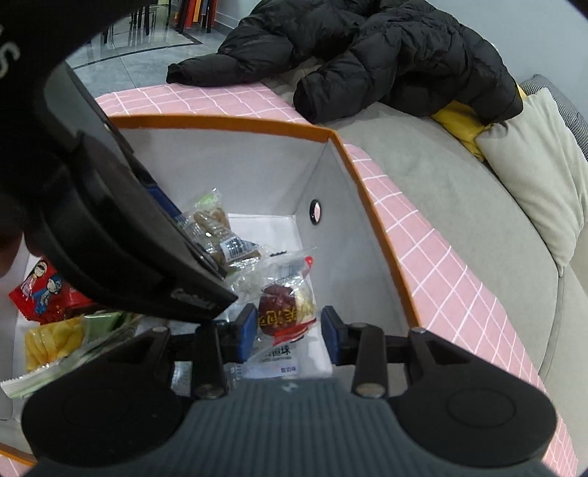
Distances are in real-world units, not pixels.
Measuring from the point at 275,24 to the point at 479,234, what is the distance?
1.819 feet

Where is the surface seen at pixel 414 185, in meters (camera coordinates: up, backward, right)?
(0.103, -0.419, 0.206)

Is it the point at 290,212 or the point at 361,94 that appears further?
the point at 361,94

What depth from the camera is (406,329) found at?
137 millimetres

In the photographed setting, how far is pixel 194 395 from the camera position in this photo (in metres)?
0.05

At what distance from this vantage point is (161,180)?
21.5 centimetres

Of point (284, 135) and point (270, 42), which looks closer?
point (284, 135)

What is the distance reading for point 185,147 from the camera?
0.634 ft

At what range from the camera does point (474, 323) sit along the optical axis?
29.2 centimetres

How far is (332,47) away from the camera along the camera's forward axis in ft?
1.45

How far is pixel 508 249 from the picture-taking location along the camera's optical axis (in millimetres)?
410

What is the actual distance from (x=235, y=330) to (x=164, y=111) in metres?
0.37

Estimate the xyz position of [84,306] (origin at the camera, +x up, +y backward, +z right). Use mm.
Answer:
(-40, -145, -139)

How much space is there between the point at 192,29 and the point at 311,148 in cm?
250.6

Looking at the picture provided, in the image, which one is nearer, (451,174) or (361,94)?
(361,94)

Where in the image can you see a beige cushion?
(533,176)

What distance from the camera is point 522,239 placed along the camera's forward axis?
1.467 ft

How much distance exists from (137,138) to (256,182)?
0.11m
